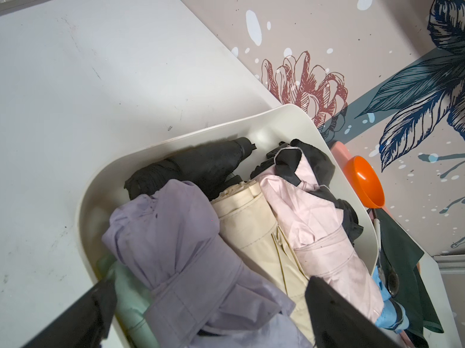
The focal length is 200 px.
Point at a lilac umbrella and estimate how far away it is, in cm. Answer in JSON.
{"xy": [176, 246], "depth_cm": 12.3}
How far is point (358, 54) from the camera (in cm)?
41.3
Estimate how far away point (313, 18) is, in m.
0.399
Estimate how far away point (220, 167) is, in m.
0.219
